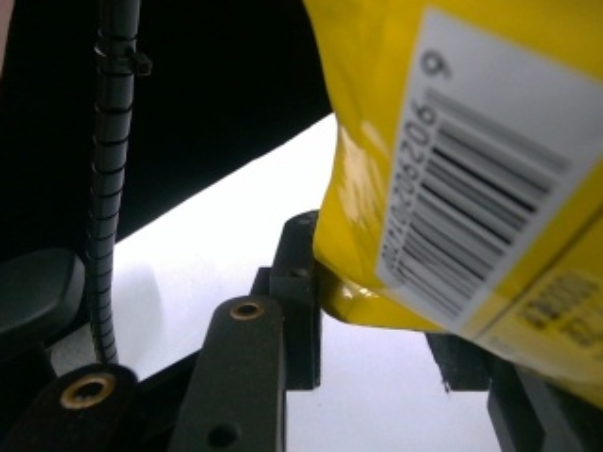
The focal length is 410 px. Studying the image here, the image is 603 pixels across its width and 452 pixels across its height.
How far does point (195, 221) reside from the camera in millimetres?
407

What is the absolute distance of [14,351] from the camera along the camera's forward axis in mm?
263

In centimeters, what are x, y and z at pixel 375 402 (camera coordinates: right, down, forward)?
(3.9, 9.2, 21.1)

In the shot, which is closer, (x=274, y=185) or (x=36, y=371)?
(x=36, y=371)

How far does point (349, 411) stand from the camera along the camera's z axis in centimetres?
21.4

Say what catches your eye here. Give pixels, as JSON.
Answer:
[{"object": "white barcode label", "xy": [492, 177]}, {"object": "packet", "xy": [521, 161]}]

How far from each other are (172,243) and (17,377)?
0.499 feet

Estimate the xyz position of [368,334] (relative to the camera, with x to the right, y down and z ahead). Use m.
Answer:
(0.041, 0.065, 0.243)

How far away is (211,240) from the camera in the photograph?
374mm

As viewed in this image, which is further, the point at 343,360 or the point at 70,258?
the point at 70,258

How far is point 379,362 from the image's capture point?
22.7 cm

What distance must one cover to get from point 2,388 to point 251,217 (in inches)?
8.31

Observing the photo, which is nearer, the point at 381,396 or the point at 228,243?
the point at 381,396

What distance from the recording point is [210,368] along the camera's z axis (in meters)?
0.062

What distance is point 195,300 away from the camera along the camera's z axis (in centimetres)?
32.6

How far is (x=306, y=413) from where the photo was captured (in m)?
0.223

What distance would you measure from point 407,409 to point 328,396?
0.045 meters
